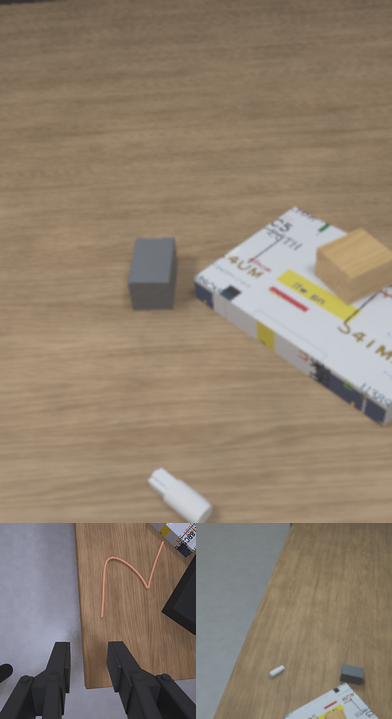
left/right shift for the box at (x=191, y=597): Right 221 millimeters
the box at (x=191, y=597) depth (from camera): 303 millimeters
